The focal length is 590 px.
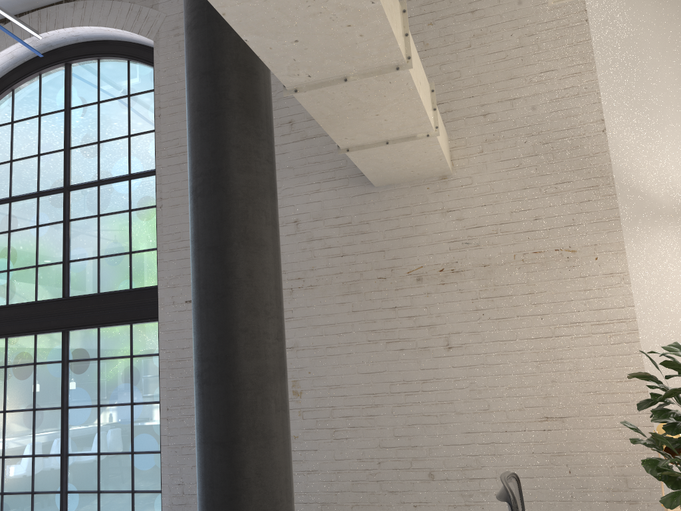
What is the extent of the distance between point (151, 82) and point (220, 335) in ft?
11.7

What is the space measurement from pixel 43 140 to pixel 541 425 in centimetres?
540

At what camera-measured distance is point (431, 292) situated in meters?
4.30

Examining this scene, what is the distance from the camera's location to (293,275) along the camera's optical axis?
4645 mm

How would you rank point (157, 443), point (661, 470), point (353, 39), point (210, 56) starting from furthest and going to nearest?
point (157, 443)
point (210, 56)
point (353, 39)
point (661, 470)

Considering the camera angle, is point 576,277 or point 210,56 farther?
point 576,277

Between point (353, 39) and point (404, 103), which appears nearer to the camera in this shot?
point (353, 39)

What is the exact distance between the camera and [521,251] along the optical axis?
4149 millimetres

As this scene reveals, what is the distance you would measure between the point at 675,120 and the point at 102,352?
16.5 ft

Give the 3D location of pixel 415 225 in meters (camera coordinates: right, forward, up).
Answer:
(0.56, 4.40, 0.29)

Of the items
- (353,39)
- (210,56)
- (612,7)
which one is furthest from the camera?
(612,7)

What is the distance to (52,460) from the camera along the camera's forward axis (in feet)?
17.9

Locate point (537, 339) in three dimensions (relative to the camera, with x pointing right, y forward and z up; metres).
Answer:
(1.34, 4.03, -0.51)

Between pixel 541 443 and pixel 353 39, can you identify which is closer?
pixel 353 39

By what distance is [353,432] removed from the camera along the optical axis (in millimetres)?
4315

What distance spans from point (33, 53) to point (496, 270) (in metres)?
5.20

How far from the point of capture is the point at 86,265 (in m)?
5.65

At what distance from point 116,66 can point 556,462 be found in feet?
17.5

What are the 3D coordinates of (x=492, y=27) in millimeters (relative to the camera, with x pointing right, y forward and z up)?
(1147, 4453, 1789)

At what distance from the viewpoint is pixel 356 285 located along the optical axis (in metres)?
4.48

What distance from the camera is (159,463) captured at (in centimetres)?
511

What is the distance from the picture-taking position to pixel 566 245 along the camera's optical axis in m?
4.06

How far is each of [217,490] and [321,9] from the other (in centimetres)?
235
